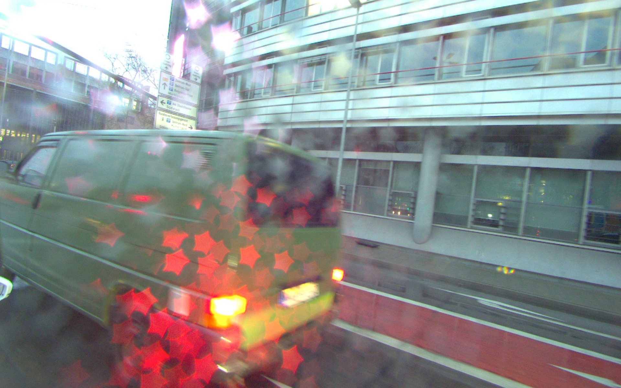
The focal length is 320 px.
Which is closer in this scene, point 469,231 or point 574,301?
point 574,301

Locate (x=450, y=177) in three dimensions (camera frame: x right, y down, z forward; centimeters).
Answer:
(510, -91, 1176)

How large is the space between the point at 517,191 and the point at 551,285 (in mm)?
3229

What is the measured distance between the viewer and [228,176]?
206 cm

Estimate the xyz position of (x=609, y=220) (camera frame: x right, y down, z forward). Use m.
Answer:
(12.07, 0.72, 12.94)

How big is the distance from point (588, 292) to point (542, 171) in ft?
12.5

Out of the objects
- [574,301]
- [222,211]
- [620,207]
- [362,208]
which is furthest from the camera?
[362,208]

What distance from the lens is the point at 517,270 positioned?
376 inches

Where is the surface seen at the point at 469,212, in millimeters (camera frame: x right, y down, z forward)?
(5528, 345, 11200)

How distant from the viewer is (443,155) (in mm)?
11517

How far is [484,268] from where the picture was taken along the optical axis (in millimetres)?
10022

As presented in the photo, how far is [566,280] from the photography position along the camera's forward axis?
29.5 ft

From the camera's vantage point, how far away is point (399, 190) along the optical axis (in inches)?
493

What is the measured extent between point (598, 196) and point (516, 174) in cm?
221

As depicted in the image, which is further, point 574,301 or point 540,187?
point 540,187

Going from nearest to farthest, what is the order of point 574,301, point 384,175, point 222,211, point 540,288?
point 222,211
point 574,301
point 540,288
point 384,175

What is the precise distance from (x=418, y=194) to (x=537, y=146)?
3.98m

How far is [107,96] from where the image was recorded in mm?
15219

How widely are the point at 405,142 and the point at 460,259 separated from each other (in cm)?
474

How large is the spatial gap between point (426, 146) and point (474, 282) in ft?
16.8

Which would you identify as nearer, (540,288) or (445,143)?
(540,288)

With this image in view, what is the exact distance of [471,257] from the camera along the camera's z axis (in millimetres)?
10245

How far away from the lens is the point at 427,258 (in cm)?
1054
